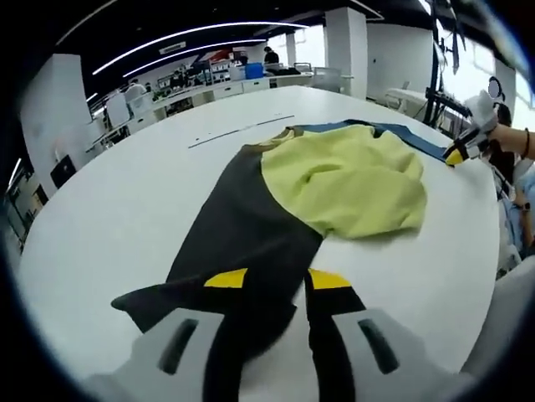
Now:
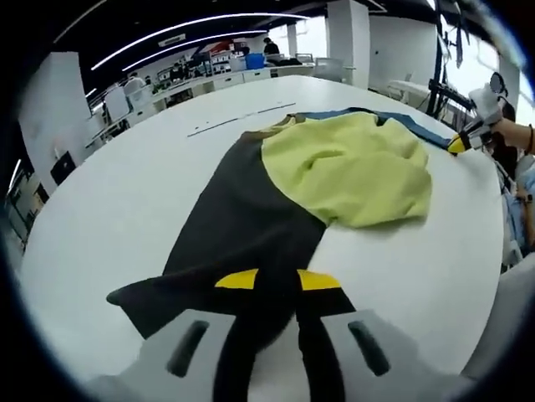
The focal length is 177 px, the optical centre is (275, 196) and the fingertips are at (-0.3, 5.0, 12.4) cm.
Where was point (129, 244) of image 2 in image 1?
[132, 252]
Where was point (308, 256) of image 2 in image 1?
[306, 266]
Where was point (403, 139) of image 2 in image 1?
[399, 152]
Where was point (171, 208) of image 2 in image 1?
[173, 217]
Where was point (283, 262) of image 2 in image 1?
[281, 271]
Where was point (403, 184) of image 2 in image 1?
[398, 196]
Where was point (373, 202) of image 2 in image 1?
[369, 214]
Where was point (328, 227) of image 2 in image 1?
[324, 238]
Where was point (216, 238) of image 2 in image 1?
[219, 247]
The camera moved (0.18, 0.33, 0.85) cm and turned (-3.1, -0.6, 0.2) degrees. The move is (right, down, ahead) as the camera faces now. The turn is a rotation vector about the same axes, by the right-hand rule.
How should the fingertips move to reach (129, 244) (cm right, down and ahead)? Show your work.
Same point in image 1: (132, 252)
Lens distortion: too large to triangulate
Depth by eye ≈ 15.7 cm
Right of the camera ≈ -18.2 cm
Down from the camera ≈ 6.0 cm
From the fingertips = (right, down, depth) - fingertips = (-18.2, 6.0, 15.7) - (-0.3, 5.0, 12.4) = (-17.9, 1.0, 3.3) cm
Between the fingers? no
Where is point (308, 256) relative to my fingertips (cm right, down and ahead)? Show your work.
Same point in image 1: (306, 266)
Lens distortion: small
Corrected for the turn = (306, 266) rotated by (3.1, 0.6, -0.2) degrees = (308, 255)
Shift in y = 255 - 256 = -1 px, too small to triangulate
Depth by eye ≈ 13.4 cm
Right of the camera ≈ 2.7 cm
Down from the camera ≈ 4.8 cm
From the fingertips = (right, down, depth) - fingertips = (2.7, 4.8, 13.4) - (-0.3, 5.0, 12.4) = (3.0, -0.2, 1.0) cm
Between the fingers? maybe
